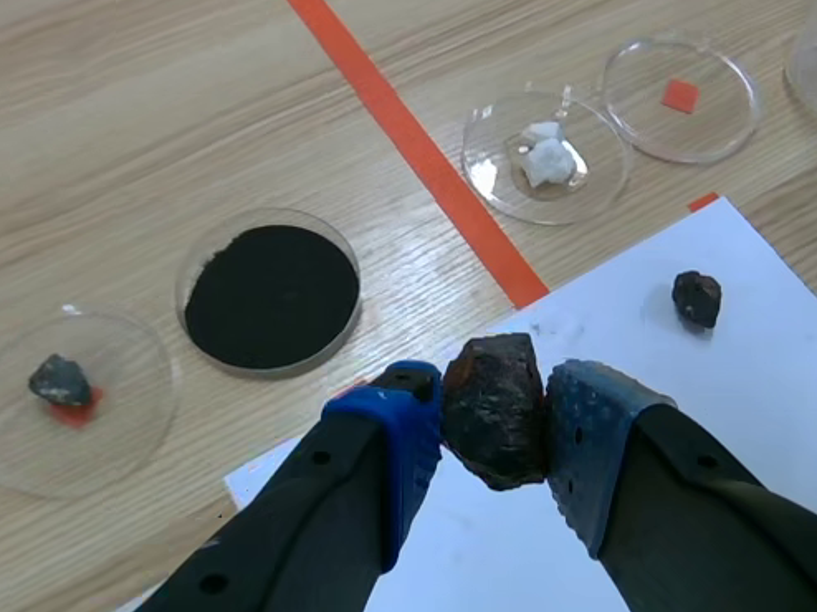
[INFO] the white sheet at (x=766, y=368) distance from lens: 31.7 cm.
[INFO] the worktop at (x=86, y=139) distance from lens: 35.2 cm.
[INFO] the dark rock at (x=495, y=402) distance from lens: 14.0 cm.
[INFO] the dark rock at (x=495, y=402) actual length: 3.4 cm.
[INFO] width across the dark rock at (x=495, y=402): 2.2 cm.
